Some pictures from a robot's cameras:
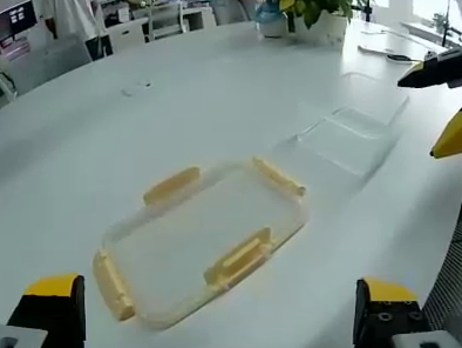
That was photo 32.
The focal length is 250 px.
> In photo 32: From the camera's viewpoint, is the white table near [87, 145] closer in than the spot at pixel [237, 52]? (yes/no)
yes
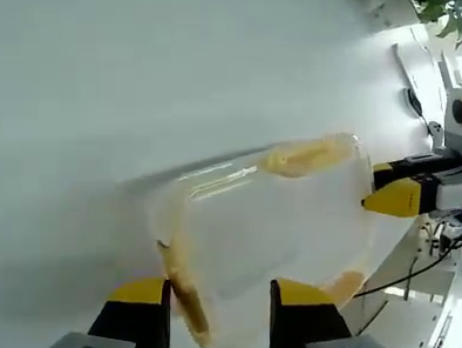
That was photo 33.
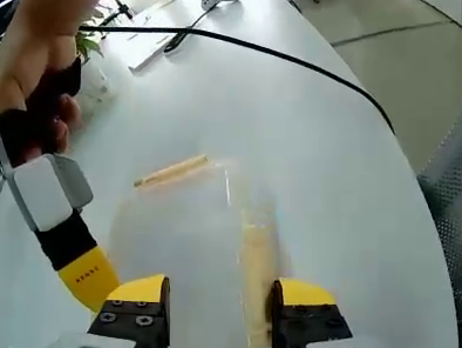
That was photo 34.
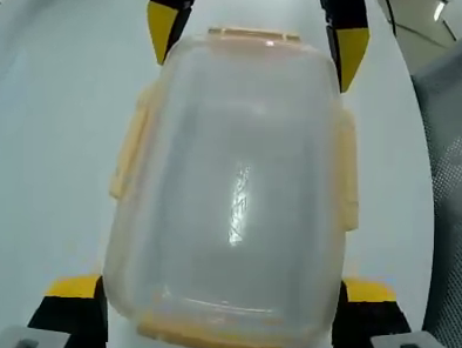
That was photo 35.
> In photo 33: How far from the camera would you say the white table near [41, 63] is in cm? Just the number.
12.3
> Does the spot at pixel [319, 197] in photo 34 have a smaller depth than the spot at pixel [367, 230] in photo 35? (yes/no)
no
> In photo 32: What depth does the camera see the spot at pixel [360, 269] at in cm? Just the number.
17.4
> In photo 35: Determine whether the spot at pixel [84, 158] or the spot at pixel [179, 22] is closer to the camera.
spot at pixel [179, 22]
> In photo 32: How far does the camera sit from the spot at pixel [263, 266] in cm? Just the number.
18.8
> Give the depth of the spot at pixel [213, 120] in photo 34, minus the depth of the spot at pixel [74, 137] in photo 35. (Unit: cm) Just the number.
10.5
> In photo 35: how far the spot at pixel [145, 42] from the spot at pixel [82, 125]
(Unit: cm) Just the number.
12.2
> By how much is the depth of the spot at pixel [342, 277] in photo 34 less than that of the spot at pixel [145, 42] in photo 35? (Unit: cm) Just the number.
9.2
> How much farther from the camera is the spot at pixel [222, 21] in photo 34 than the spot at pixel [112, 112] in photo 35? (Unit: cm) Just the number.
31.5
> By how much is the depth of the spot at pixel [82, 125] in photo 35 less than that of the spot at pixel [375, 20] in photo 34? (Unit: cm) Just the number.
130.1
